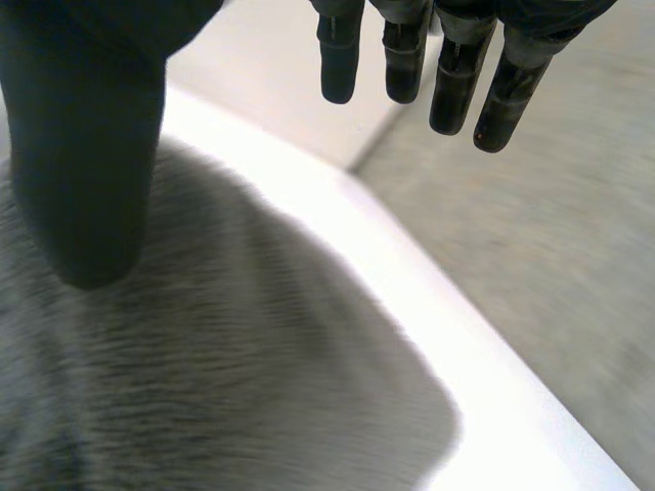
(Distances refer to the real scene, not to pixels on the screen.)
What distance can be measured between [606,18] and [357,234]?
0.507m

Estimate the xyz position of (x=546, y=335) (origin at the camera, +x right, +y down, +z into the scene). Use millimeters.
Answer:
(323, 135, 583)

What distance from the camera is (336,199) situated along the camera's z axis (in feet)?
2.303

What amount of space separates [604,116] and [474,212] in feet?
0.757

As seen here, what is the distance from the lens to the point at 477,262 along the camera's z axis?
26.60 inches

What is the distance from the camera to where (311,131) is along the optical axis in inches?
31.43

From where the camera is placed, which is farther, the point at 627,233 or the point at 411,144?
the point at 411,144

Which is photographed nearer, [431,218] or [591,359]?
[591,359]

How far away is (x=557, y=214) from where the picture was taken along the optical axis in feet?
1.988

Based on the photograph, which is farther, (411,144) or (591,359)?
(411,144)

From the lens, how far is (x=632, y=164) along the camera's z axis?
1.813 ft

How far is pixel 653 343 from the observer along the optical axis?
500mm

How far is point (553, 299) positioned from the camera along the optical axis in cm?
58.6

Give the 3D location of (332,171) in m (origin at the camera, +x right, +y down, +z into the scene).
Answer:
(0.017, -0.143, 0.814)

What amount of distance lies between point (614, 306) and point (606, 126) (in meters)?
0.261

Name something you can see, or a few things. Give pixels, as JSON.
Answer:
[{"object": "towel", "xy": [205, 380]}]

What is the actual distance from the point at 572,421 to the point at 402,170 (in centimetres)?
51.3

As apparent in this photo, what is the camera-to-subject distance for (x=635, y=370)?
50.6 centimetres
